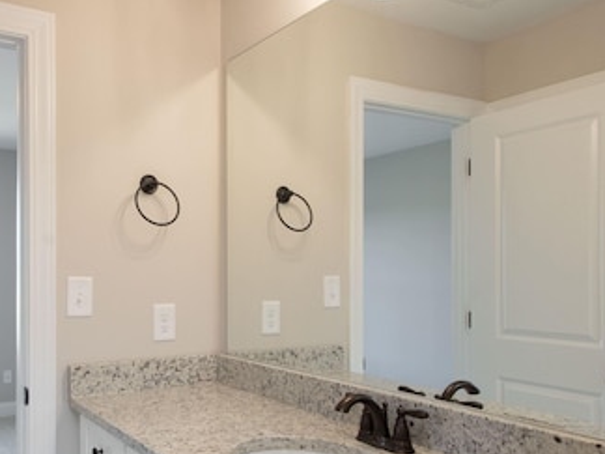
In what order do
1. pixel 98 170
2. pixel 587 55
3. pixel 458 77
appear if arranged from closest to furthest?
pixel 587 55 → pixel 458 77 → pixel 98 170

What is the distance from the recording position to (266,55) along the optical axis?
2010mm

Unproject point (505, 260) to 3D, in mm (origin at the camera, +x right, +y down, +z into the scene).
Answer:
(426, 79, 1320)

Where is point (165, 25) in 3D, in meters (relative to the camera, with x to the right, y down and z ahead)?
(-0.49, -0.70, 2.00)

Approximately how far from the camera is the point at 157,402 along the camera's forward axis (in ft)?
5.39

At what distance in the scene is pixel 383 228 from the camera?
5.27 ft

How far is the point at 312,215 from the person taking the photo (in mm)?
1895

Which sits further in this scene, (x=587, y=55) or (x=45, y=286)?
(x=45, y=286)

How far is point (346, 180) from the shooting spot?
1768 mm

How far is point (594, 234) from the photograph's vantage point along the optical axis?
1171 millimetres

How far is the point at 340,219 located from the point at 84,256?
0.82 m

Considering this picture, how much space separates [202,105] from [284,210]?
50 centimetres

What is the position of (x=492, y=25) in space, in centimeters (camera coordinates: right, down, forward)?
(40, -43, 137)

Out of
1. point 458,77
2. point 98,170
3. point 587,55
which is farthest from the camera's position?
point 98,170

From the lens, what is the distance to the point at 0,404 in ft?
15.4

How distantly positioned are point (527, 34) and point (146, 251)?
124 cm

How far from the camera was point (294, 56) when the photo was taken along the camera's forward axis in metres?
1.94

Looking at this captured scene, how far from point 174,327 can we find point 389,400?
2.74ft

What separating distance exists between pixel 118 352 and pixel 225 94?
3.30 feet

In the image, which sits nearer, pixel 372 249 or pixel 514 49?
pixel 514 49

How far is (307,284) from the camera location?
1908 mm

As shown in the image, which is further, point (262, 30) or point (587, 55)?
point (262, 30)

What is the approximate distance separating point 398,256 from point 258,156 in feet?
2.32
